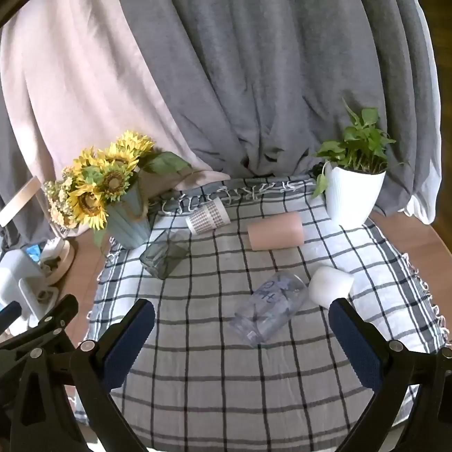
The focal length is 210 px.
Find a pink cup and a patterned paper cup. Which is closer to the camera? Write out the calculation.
Pink cup: pixel (276, 231), depth ≈ 41.0 cm
Patterned paper cup: pixel (209, 217), depth ≈ 47.8 cm
Compare the depths: 41.0 < 47.8
Closer: pink cup
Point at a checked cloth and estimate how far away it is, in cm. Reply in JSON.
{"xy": [224, 382], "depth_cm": 27.1}
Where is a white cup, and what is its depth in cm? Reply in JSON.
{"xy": [330, 285], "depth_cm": 30.5}
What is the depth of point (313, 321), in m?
0.32
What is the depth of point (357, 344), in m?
0.07
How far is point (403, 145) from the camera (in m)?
0.34
